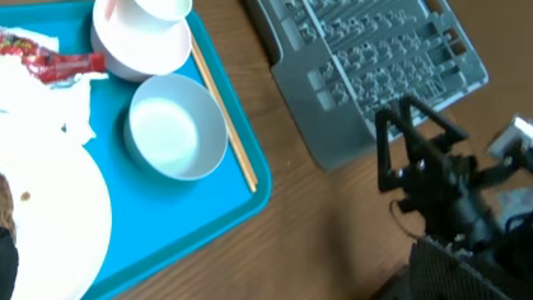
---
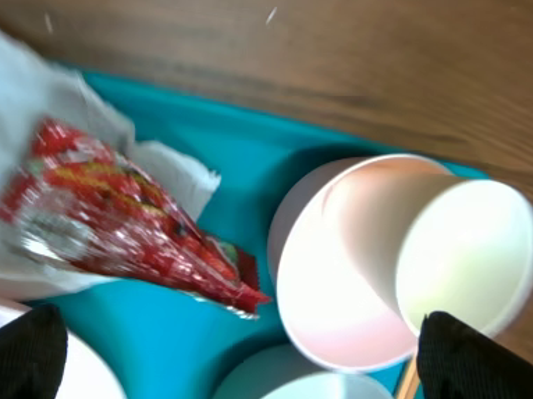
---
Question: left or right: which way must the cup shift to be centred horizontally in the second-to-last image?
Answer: Right

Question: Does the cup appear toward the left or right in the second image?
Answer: Right

